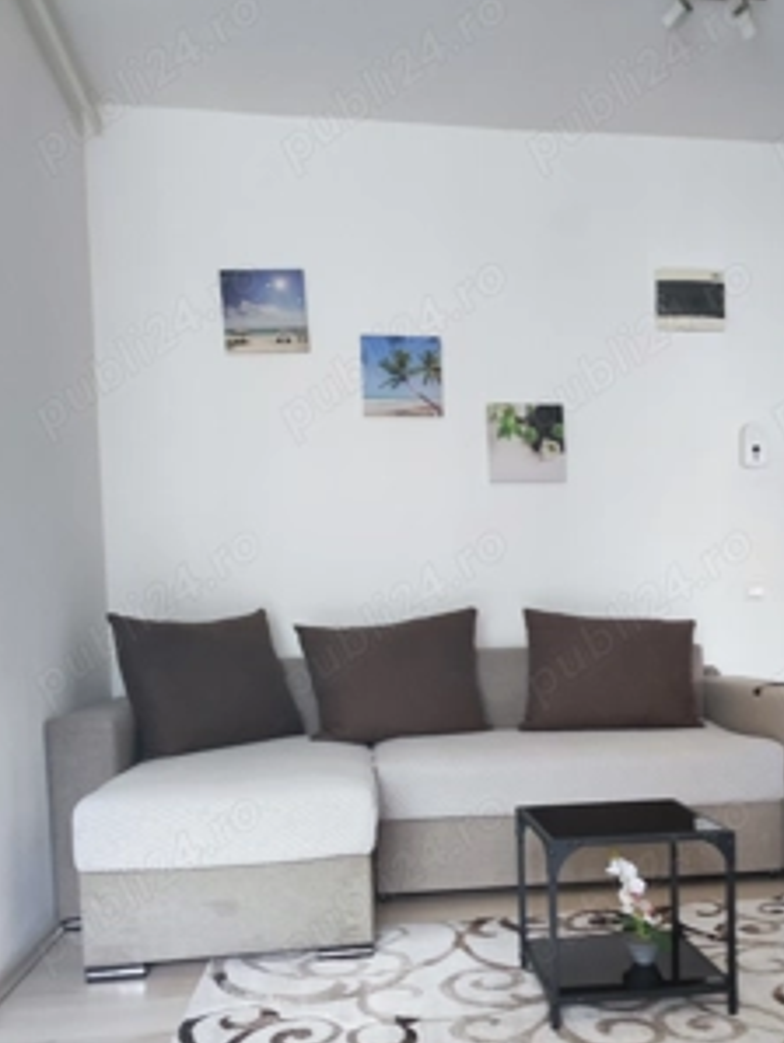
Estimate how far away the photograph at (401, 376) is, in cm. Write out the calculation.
Opposite edges: (360, 375), (442, 375)
Real size ≈ 31.5 cm
Size in the image = 442 - 360 = 82 px
Focal length ≈ 1010 px
Distance from the camera = focal length × real size / size in the image = 1010 × 31.5 / 82 = 388.0 cm
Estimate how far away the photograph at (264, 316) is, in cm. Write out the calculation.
Opposite edges: (221, 310), (307, 310)
Real size ≈ 32.4 cm
Size in the image = 307 - 221 = 86 px
Distance from the camera = focal length × real size / size in the image = 1010 × 32.4 / 86 = 380.5 cm
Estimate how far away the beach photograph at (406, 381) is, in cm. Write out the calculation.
Opposite edges: (360, 375), (442, 375)
Real size ≈ 31.5 cm
Size in the image = 442 - 360 = 82 px
Distance from the camera = focal length × real size / size in the image = 1010 × 31.5 / 82 = 388.0 cm
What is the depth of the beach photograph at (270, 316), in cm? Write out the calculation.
Opposite edges: (222, 311), (308, 311)
Real size ≈ 32.2 cm
Size in the image = 308 - 222 = 86 px
Distance from the camera = focal length × real size / size in the image = 1010 × 32.2 / 86 = 378.2 cm
